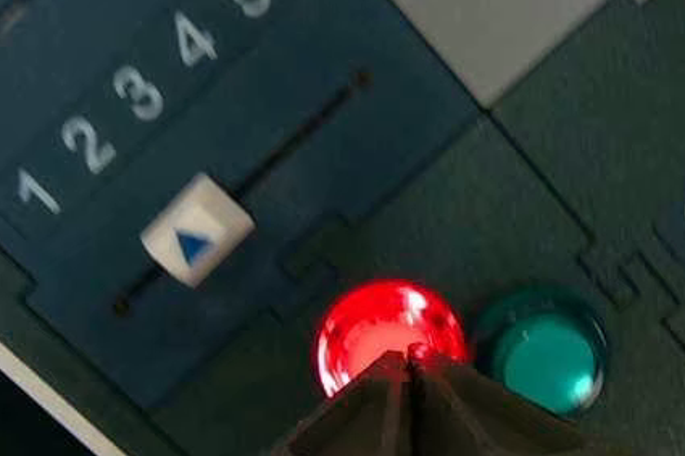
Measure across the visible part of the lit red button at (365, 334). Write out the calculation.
True size ~ 3.1 cm
Edges: (314, 348), (454, 311)
Apparent size = sqrt((454 - 314)**2 + (348 - 311)**2) = 145 px
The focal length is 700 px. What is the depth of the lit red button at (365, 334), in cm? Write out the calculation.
Depth = focal length * true size / apparent size = 700 * 3.1 / 145 = 15.0 cm
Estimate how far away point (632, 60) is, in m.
0.142
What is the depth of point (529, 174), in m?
0.146
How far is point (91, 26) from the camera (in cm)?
13.5
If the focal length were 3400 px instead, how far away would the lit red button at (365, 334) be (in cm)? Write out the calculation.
Depth = focal length * true size / apparent size = 3400 * 3.1 / 145 = 72.7 cm
